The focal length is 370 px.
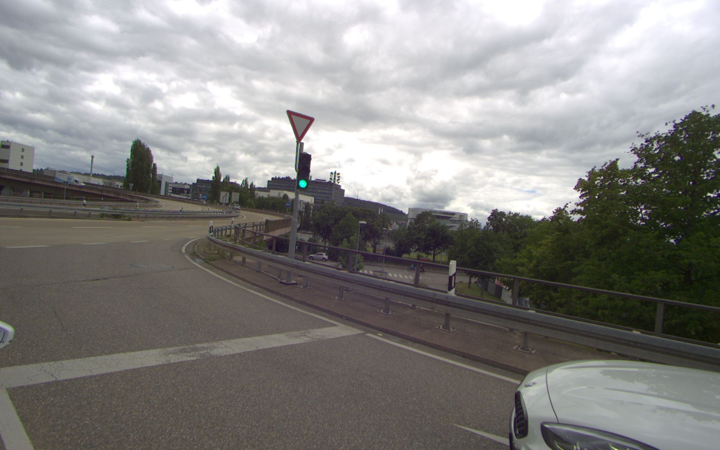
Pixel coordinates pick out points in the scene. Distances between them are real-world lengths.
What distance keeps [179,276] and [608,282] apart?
16139 millimetres

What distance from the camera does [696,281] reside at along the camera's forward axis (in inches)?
614

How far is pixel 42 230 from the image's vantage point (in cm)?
1728

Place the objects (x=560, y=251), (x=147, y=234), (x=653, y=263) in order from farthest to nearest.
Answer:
(x=560, y=251)
(x=147, y=234)
(x=653, y=263)

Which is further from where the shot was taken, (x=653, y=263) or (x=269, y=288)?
(x=653, y=263)

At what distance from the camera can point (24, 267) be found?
796cm

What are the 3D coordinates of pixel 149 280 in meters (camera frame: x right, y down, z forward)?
(-4.71, 0.97, 8.21)

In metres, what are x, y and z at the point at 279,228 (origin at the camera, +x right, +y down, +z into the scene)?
(-8.37, -0.63, 37.85)

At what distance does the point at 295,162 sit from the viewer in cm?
960

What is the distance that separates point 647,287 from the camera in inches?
627

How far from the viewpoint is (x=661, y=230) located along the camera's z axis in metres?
14.1

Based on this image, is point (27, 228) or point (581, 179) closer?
point (27, 228)

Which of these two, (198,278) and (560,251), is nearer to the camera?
(198,278)

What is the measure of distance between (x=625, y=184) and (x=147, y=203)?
76000 mm

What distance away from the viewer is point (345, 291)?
9.14 m

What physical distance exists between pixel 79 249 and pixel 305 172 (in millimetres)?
8440

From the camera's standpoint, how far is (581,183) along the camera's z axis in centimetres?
2284

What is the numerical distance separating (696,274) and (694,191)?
11.1ft

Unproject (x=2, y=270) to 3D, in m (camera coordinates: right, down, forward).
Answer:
(-7.11, 0.68, 7.33)

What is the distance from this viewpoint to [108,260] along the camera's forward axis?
1064 cm

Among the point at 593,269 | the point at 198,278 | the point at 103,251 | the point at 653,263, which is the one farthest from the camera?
the point at 593,269

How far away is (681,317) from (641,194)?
6042 mm

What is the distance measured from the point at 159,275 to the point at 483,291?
5068cm
